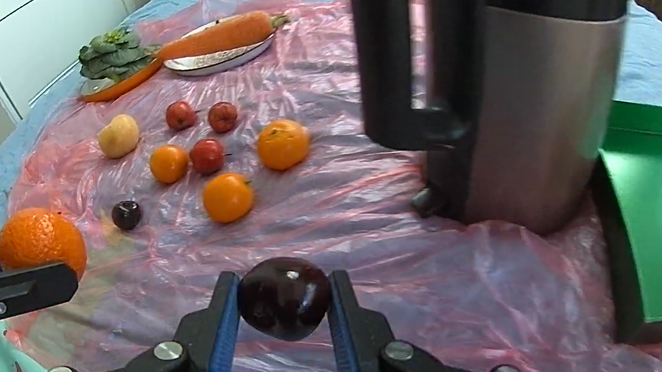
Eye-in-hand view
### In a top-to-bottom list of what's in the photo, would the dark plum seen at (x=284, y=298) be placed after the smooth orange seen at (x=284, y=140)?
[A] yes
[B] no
A

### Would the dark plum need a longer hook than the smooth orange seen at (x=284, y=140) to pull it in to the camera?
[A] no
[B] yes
A

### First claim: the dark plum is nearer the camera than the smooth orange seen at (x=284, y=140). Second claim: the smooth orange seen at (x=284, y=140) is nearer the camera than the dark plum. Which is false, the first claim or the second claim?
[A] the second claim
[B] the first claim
A

